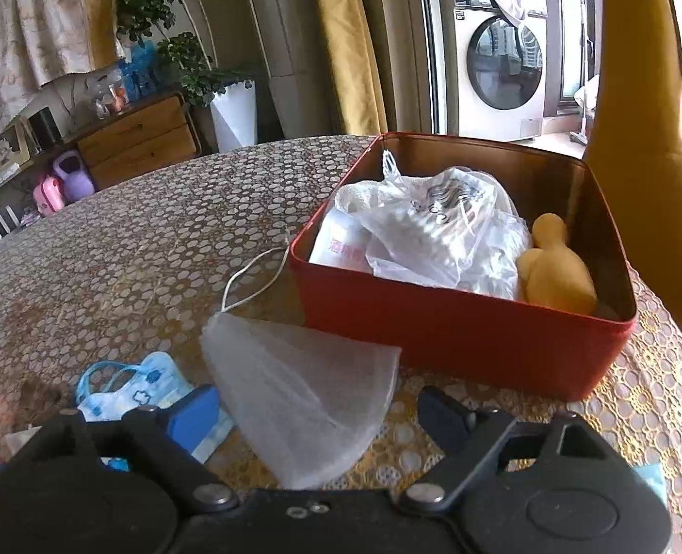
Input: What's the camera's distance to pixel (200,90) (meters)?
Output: 1.284 meters.
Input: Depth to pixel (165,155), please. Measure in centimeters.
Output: 140.1 centimeters.
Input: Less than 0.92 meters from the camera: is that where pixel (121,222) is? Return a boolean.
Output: True
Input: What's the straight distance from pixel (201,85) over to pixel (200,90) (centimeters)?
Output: 3.1 centimeters.
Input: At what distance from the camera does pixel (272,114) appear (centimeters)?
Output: 164.1 centimeters.
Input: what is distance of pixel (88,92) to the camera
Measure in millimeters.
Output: 1280 millimeters.
